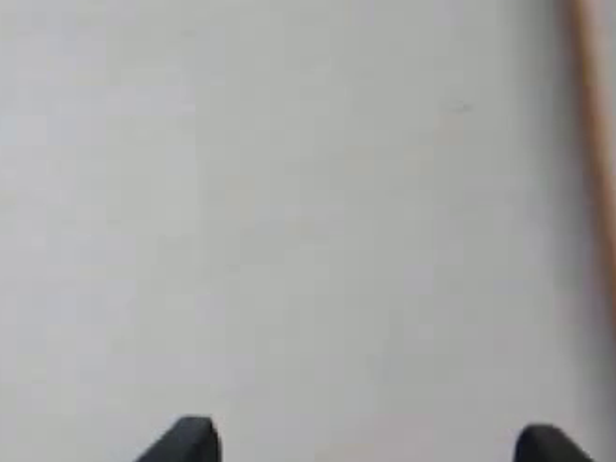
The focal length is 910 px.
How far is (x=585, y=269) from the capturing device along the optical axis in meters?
0.238

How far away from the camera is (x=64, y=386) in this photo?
23.9cm

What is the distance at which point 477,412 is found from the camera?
0.246m

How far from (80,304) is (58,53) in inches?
2.44

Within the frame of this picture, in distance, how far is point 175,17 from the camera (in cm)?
22.1

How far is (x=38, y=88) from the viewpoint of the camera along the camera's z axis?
0.733 ft

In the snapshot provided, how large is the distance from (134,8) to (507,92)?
0.092 meters

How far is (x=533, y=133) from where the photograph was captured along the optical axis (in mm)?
230

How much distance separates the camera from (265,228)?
0.763ft

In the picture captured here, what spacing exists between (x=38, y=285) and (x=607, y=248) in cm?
14.6

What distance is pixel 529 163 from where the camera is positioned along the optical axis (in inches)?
9.13

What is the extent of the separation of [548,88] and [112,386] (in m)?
0.134

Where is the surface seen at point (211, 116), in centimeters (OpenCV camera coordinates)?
(-2.4, -2.8, 22.6)

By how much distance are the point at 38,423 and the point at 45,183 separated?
6.3cm

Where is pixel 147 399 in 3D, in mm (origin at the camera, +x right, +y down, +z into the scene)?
(-42, 44, 241)

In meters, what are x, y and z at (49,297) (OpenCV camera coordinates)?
(-0.065, 0.017, 0.234)

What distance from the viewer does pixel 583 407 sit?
0.810ft

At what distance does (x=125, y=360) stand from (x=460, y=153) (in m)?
0.101
